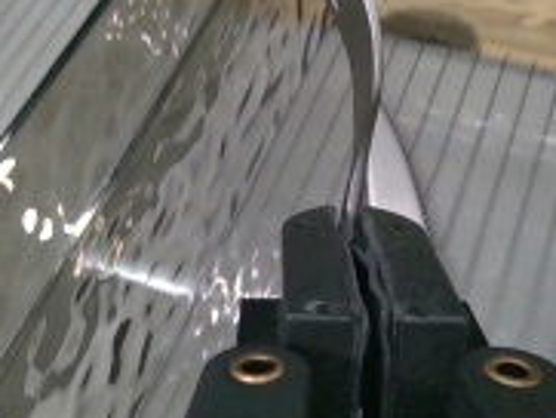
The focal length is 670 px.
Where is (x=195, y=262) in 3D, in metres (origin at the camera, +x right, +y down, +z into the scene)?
(-0.026, 0.017, 0.209)

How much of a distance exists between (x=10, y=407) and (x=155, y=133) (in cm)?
7.1

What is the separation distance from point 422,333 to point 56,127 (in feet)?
0.44

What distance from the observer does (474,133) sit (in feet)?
0.75

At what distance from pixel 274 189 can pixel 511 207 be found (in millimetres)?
78

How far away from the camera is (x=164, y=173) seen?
17.7cm

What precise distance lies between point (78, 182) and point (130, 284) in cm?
3.9

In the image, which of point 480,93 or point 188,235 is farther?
point 480,93

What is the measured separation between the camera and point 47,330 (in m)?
0.15

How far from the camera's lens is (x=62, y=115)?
17.8 centimetres

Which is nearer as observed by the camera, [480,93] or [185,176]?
[185,176]

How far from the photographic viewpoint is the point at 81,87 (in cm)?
18.2

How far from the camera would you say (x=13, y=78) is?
0.907 feet

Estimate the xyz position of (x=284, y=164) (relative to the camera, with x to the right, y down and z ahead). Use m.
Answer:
(0.002, -0.016, 0.237)

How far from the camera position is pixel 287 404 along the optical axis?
63 mm

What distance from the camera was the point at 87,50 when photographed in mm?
180

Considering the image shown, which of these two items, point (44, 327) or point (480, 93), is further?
point (480, 93)
